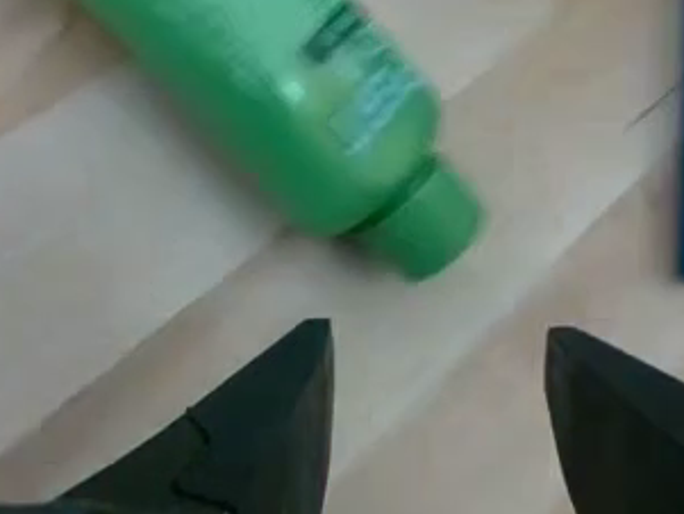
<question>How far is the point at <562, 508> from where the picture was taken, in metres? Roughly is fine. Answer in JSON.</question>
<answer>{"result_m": 0.17}</answer>
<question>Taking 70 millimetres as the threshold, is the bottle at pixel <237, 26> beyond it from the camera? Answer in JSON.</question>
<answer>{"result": true}</answer>
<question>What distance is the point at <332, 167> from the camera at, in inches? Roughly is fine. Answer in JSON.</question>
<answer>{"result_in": 5}</answer>
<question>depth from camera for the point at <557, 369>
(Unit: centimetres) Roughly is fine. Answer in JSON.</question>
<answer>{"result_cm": 10}</answer>
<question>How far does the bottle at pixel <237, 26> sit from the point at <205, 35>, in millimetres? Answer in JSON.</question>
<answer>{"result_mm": 5}</answer>
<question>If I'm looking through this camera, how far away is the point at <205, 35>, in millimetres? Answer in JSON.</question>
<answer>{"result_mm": 119}</answer>
